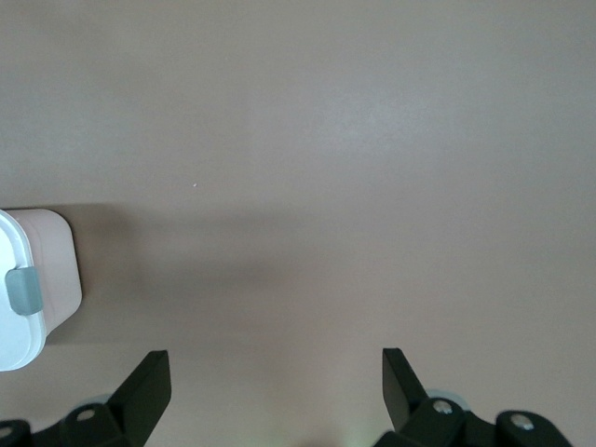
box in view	True.
